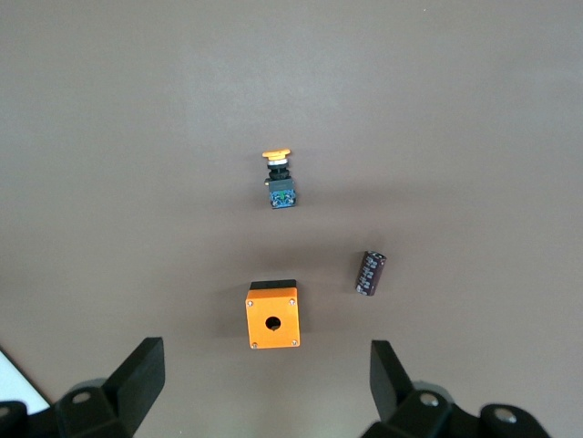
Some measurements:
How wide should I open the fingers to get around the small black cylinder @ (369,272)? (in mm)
Close to 32 mm.
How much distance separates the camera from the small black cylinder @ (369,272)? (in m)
About 0.519 m.
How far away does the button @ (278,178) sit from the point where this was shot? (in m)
I'd say 0.489 m.
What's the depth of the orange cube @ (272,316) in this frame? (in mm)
495 mm or so.
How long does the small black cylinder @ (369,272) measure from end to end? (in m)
Best guess, 0.065 m.
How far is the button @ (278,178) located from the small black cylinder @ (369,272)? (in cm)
approx 19.1 cm
